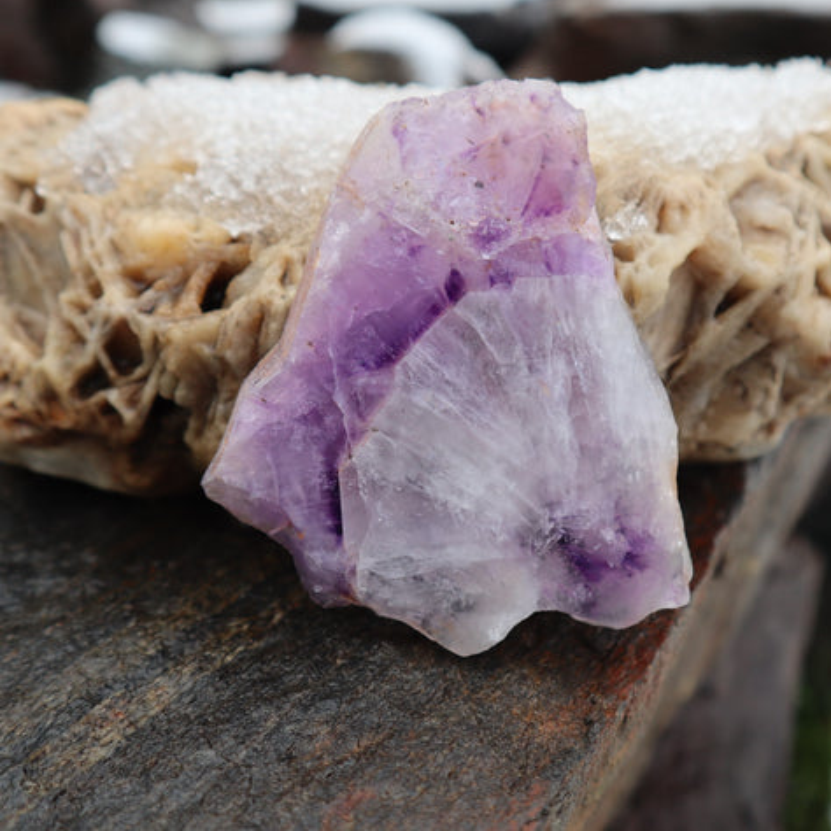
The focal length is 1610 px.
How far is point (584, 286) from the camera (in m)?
0.19
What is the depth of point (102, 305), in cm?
20.8
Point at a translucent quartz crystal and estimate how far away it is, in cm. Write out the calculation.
Position in the image: (463, 386)
Edges: (447, 97), (479, 649)
Size in pixels = √((479 - 447)² + (649 - 97)²) = 553 px
Physical size ≈ 6.5 cm
Depth = focal length · physical size / size in pixels = 1610 · 6.5 / 553 = 18.9 cm
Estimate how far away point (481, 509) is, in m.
0.19
